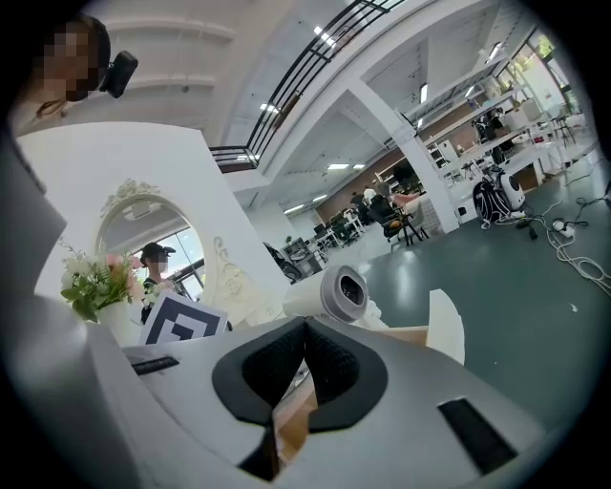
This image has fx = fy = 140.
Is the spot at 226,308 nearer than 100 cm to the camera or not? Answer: Yes.
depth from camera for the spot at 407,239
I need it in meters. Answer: 1.862 m.
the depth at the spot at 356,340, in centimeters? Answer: 6.8 cm.
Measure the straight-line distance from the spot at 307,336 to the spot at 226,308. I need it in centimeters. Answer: 53.9 cm.
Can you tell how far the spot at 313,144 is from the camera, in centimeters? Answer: 263.7 cm.
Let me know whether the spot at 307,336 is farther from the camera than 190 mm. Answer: No.
